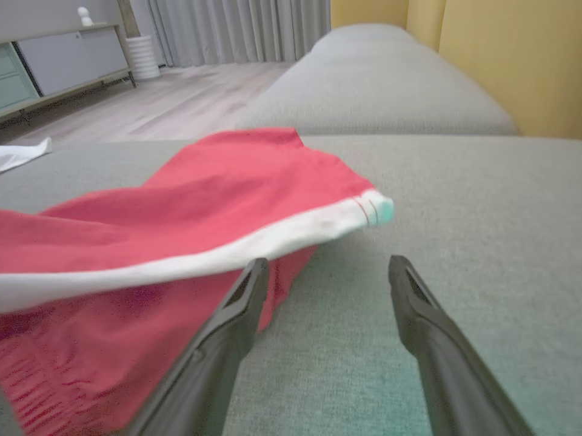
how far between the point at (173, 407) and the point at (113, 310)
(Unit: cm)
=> 10.4
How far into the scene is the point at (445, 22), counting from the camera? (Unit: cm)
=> 120.9
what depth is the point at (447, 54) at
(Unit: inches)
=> 44.7
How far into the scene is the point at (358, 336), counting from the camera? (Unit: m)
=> 0.144
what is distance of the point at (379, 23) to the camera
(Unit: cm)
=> 223.1
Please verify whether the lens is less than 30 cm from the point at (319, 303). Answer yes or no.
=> yes
